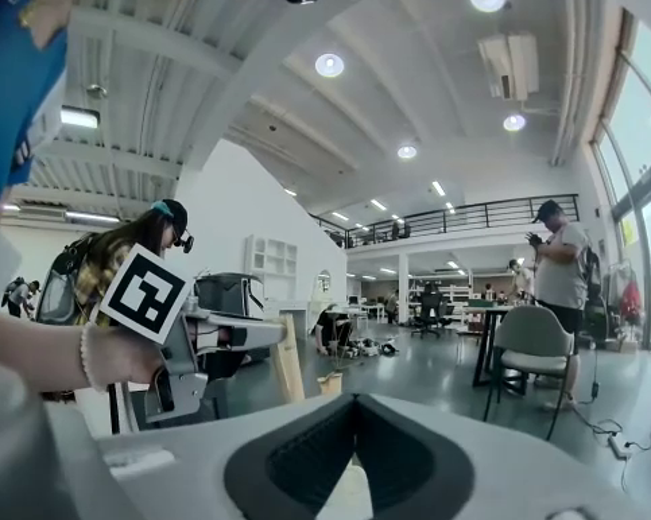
the spot at (514, 131)/the spot at (351, 210) farther from lens:
spot at (351, 210)
the spot at (328, 371) camera distance (m):
2.04
distance camera to the spot at (472, 344) (m):
2.91
lens-to-spot at (514, 344) distance (m):
0.78
estimated depth of the spot at (220, 336) (m):
0.19
